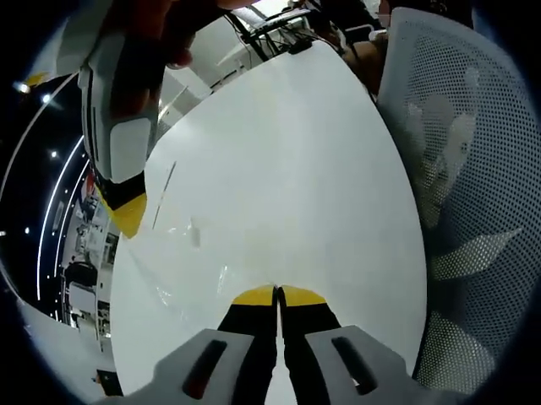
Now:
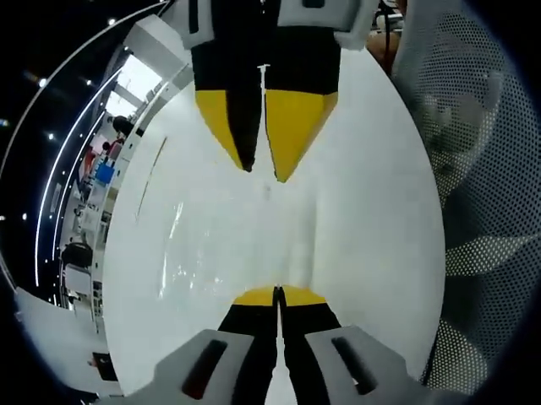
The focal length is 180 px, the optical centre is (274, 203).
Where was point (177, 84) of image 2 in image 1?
[179, 108]
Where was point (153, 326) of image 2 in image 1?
[157, 334]
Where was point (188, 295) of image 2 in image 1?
[194, 301]
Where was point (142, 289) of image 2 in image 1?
[147, 300]
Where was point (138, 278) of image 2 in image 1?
[143, 290]
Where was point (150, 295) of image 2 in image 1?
[156, 305]
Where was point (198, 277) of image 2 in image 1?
[204, 283]
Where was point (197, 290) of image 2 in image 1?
[203, 295]
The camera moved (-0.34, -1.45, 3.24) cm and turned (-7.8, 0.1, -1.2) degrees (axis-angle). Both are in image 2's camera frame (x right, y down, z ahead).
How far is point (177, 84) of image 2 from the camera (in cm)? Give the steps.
In image 1: (179, 108)
Lens distortion: too large to triangulate
Depth ≈ 241.1 cm
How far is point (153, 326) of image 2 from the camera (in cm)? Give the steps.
In image 1: (157, 334)
Lens distortion: too large to triangulate
Depth ≈ 21.9 cm
